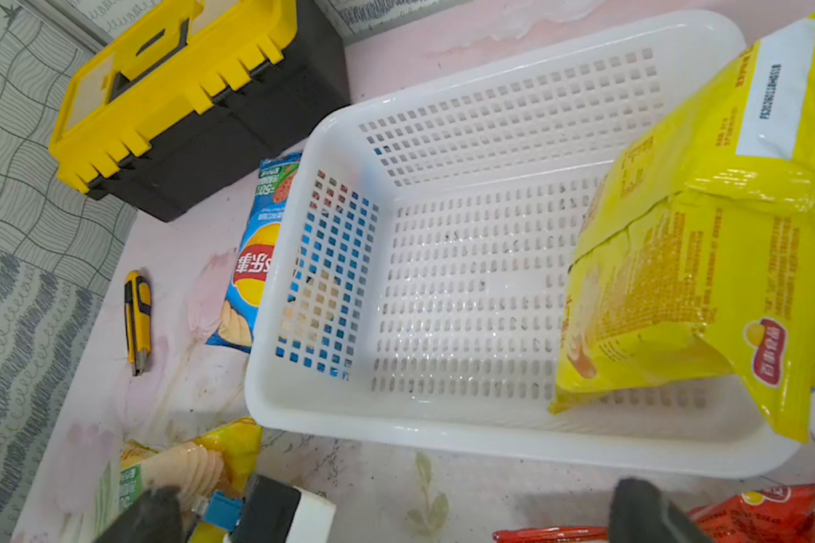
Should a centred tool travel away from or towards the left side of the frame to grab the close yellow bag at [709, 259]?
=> away from
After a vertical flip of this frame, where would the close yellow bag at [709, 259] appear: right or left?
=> right
